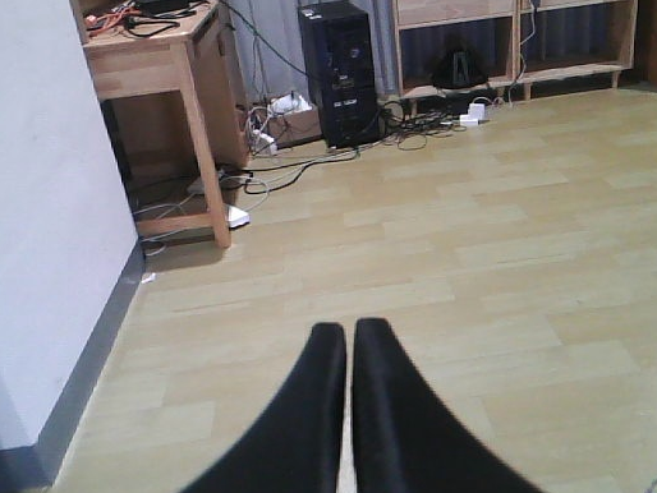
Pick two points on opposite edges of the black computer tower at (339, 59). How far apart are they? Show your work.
Physical size ≈ 68.1 cm
Edges: (331, 1), (351, 146)
Size in the image = √((351 − 331)² + (146 − 1)²) = 146 px
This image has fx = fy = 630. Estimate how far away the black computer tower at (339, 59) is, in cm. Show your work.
Depth = focal length × physical size / size in the image = 630 × 68.1 / 146 = 293.9 cm
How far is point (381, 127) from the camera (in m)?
2.998
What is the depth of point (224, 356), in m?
1.623
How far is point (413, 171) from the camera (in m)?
2.591
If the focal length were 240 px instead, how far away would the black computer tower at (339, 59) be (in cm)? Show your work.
Depth = focal length × physical size / size in the image = 240 × 68.1 / 146 = 111.9 cm
